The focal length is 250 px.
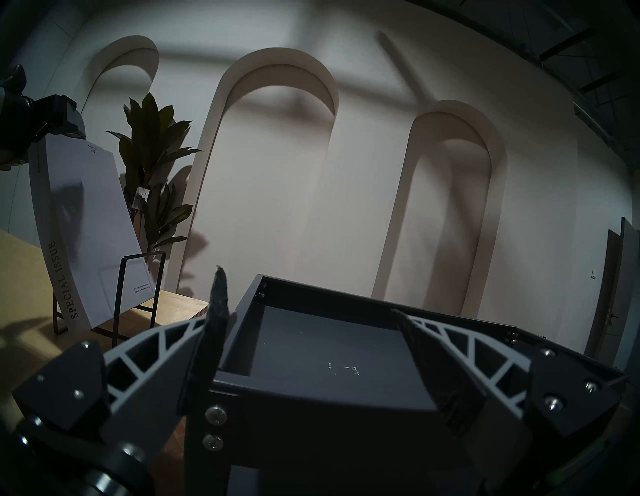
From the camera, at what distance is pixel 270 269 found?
1684mm

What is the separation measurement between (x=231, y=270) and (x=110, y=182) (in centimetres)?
135.8

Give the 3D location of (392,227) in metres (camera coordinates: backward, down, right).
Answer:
(-1.734, -0.143, 0.546)

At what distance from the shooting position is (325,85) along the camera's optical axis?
1.676 metres

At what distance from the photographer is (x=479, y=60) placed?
156.7 centimetres

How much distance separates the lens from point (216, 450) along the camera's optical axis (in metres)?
0.123

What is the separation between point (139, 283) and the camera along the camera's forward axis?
369 mm

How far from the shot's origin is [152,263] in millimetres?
1439

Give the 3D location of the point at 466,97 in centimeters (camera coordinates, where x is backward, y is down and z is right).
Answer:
(-156.1, -109.0, 109.1)

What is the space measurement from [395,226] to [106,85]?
261.1 centimetres

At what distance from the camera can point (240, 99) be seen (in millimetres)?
1648

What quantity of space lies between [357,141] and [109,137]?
6.114 ft

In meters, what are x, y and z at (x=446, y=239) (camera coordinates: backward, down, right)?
(-1.756, -0.059, 0.971)

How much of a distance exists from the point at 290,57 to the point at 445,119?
1250mm

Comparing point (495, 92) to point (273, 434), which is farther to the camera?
point (495, 92)

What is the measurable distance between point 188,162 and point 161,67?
0.770m

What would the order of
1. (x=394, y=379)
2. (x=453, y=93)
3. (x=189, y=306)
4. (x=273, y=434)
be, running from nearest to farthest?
1. (x=273, y=434)
2. (x=394, y=379)
3. (x=189, y=306)
4. (x=453, y=93)

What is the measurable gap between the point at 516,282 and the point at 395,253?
36.18 inches

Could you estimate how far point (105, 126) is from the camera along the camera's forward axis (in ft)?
5.173

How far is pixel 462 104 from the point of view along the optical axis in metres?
1.578

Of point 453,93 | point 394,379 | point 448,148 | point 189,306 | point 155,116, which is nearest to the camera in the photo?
point 394,379

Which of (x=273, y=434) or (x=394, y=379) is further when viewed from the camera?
(x=394, y=379)

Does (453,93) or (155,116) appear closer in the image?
(155,116)
